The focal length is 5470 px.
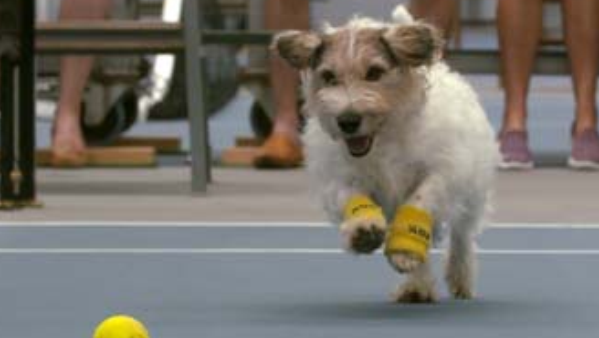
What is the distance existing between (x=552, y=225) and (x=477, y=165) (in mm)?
3807

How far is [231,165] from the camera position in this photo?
21561 millimetres

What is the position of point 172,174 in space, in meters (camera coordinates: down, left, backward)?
(0.02, 0.48, -20.87)

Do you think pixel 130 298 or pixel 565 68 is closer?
pixel 130 298

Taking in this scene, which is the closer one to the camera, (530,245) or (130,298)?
(130,298)

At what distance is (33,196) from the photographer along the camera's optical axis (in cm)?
1752

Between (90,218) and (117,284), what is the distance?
12.0ft

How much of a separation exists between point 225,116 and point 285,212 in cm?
1458

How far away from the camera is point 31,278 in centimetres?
1334

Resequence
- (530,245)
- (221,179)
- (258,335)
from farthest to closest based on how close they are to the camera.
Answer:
(221,179)
(530,245)
(258,335)

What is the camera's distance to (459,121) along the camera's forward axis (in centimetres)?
1235

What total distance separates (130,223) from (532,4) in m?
5.10

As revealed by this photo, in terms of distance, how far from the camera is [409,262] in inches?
460

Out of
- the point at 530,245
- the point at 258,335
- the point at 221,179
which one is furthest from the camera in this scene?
the point at 221,179

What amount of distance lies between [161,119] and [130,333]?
19.2 m

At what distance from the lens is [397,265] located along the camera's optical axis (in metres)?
11.7

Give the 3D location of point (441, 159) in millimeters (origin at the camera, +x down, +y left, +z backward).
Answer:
(-20, -317, -12229)

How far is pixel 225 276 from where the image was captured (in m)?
13.5

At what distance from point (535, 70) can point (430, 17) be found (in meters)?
1.43

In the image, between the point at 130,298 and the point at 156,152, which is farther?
the point at 156,152

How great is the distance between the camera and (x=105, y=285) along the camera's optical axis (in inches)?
512

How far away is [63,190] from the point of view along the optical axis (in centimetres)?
1907

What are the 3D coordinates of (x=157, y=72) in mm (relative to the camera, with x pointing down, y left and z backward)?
(-484, 707, -27311)
